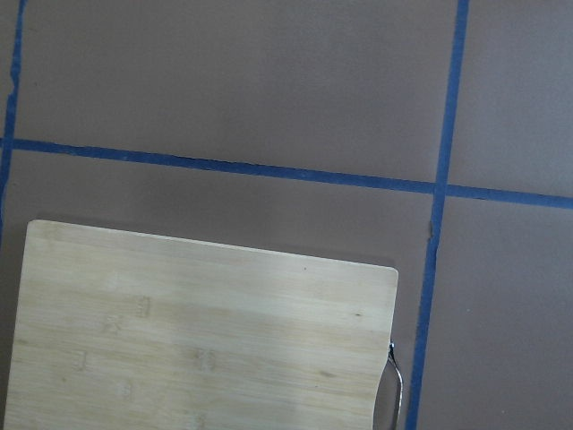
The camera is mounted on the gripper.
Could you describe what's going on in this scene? A pale wooden board with rounded corners lies on a brownish surface, partly cut off by the bottom of the view. A curved metal handle shows at its right side. Blue lines cross the surface and divide it into large rectangles.
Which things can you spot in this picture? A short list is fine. Wooden board, metal handle, blue lines, brown surface
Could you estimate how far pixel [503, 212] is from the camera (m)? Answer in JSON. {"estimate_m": 0.371}
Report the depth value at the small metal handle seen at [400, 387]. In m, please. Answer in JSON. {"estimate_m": 0.374}
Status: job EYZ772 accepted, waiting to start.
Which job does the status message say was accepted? EYZ772
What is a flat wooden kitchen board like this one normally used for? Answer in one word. Cutting
